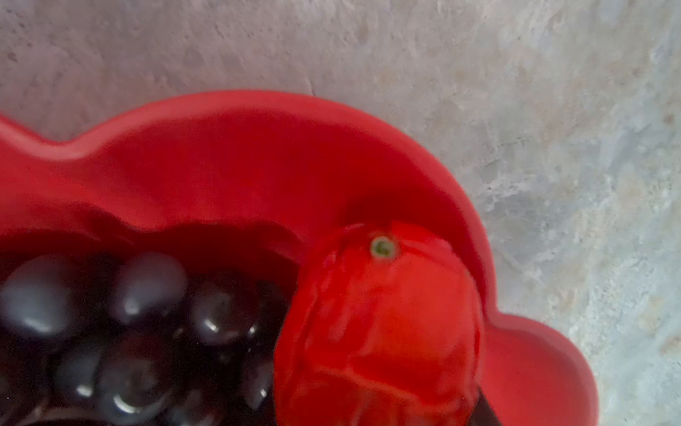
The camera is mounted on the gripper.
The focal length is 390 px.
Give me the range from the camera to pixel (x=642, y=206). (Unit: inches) Approximately 5.9 in
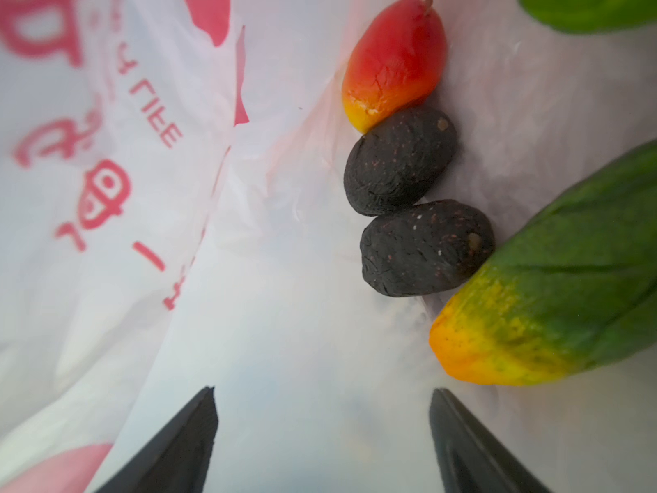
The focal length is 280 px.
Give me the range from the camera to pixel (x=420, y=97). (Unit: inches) Approximately 6.2 in
